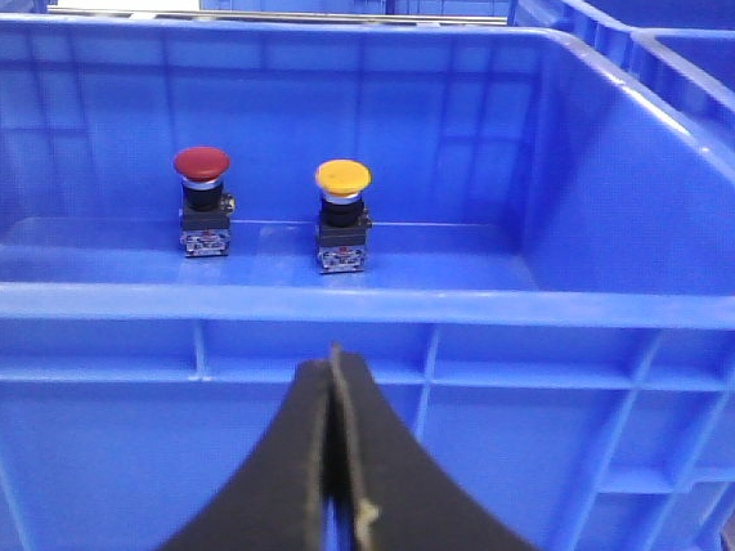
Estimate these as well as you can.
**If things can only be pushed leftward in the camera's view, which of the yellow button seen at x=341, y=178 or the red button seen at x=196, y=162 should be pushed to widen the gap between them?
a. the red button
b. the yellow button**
a.

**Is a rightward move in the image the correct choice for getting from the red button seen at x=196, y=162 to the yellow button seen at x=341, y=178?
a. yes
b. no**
a.

